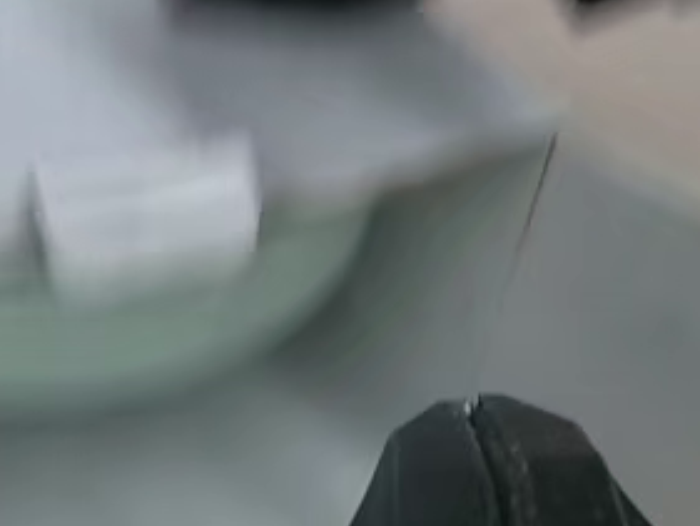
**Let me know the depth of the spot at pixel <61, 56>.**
about 0.173 meters

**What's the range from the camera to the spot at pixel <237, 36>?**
about 0.184 meters

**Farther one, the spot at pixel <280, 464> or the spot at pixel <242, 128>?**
the spot at pixel <280, 464>

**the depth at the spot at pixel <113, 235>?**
about 0.138 meters

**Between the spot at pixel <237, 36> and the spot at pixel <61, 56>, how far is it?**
about 0.031 meters

